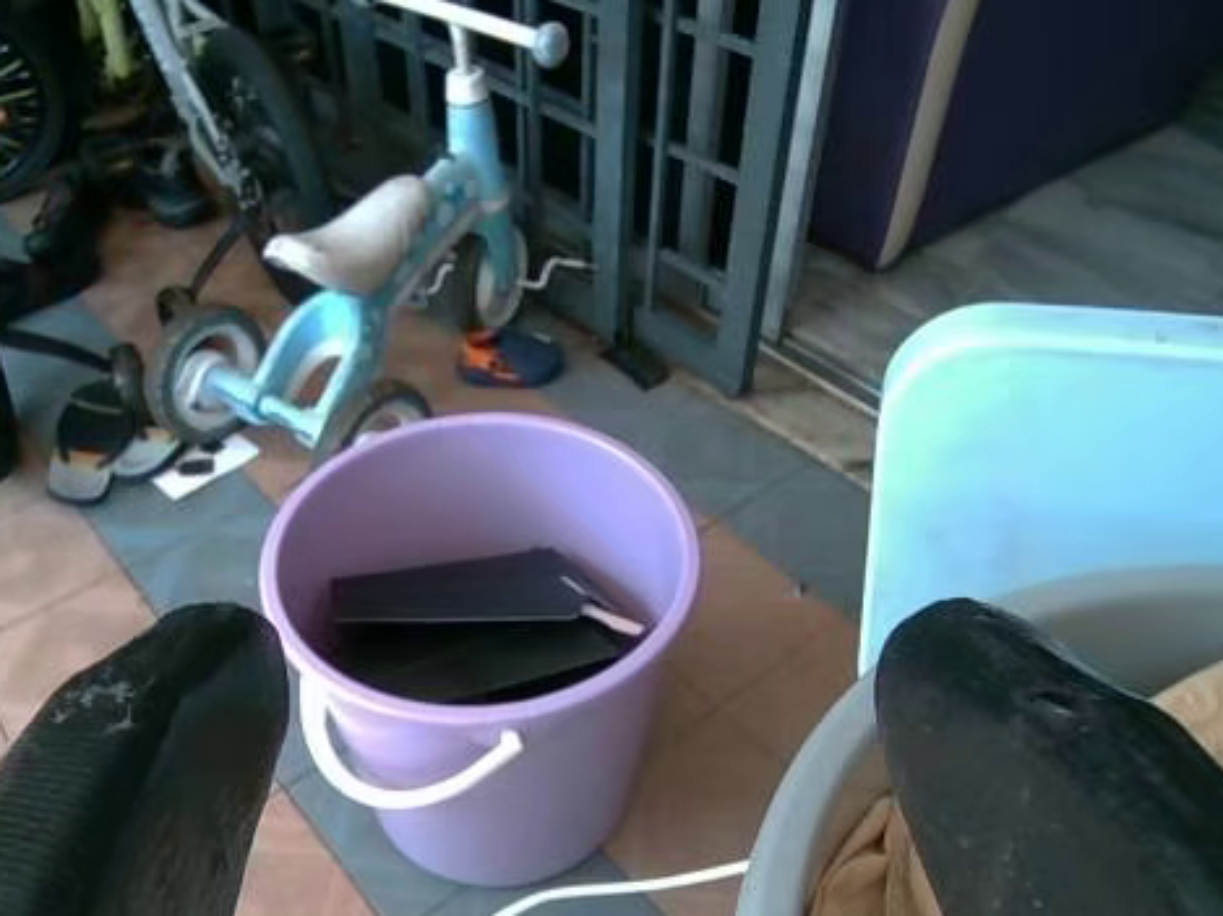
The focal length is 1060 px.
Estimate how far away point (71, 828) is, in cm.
6.2
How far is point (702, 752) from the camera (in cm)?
97.4
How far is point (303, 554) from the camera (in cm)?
81.8
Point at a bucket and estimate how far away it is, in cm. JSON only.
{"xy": [494, 794], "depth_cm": 75.2}
